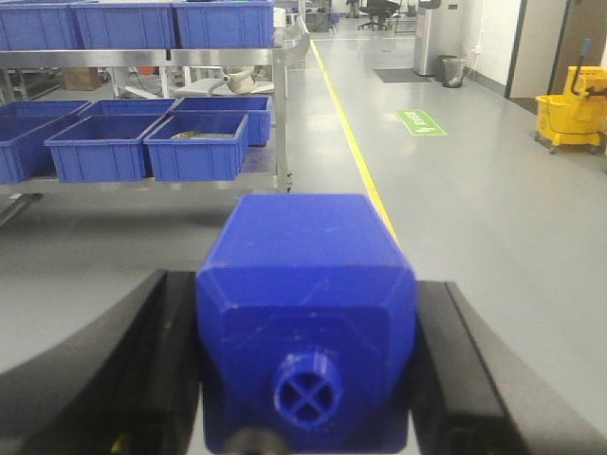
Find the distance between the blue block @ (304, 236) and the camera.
10.1 centimeters

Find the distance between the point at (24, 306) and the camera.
178.5 centimeters

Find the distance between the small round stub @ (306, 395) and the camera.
8.4 centimeters

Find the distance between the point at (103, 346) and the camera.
7.9 centimeters

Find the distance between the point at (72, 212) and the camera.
241.4 centimeters

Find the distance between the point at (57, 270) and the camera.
197.3 centimeters

